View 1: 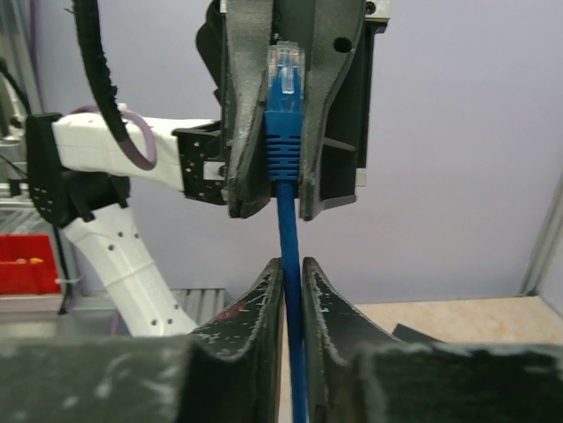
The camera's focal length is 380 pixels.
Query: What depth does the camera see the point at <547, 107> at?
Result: roughly 70.2 centimeters
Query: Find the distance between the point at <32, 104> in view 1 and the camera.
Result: roughly 62.5 centimeters
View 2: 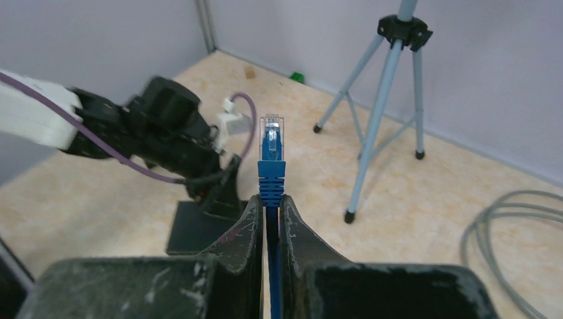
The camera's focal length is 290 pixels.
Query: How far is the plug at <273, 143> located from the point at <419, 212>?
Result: roughly 49.4 centimeters
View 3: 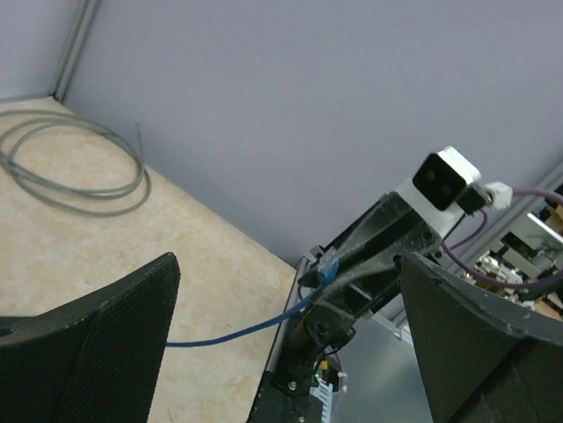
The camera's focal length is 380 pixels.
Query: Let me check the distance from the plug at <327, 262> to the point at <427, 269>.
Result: roughly 14.3 centimeters
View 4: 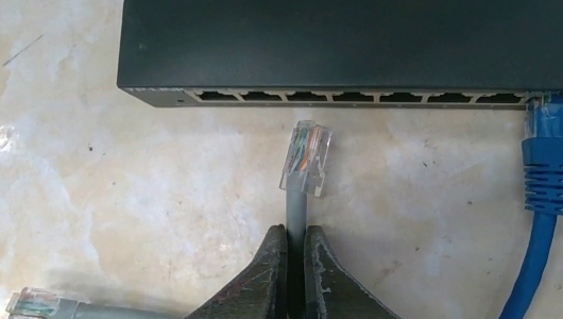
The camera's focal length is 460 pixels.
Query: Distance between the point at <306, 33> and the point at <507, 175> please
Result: roughly 7.7 centimeters
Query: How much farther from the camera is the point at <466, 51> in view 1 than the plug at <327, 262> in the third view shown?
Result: 38.7 centimeters
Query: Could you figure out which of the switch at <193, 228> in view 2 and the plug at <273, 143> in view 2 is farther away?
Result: the switch
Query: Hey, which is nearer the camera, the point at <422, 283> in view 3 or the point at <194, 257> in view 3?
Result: the point at <422, 283> in view 3
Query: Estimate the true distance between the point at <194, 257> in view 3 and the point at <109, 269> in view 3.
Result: roughly 17.3 centimeters
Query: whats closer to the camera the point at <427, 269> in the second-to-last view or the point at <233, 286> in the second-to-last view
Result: the point at <427, 269> in the second-to-last view
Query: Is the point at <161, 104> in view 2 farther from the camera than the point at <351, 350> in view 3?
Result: no
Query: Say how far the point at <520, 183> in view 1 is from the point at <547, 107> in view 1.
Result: roughly 15.7 centimeters
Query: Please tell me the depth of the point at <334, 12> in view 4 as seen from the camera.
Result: roughly 13.4 centimeters
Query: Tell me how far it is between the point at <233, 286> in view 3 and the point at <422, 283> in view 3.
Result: roughly 65.1 centimeters
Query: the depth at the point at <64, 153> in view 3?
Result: roughly 76.2 centimeters
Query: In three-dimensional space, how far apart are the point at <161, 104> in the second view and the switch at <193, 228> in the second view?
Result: roughly 23.2 centimeters
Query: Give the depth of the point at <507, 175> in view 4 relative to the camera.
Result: roughly 14.1 centimeters
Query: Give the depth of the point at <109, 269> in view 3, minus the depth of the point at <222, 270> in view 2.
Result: 56.6 centimeters
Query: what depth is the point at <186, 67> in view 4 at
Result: roughly 14.1 centimeters
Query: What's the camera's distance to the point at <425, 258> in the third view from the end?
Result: roughly 48.5 centimeters
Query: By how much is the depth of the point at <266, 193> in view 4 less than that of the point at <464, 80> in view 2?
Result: 42.3 centimeters
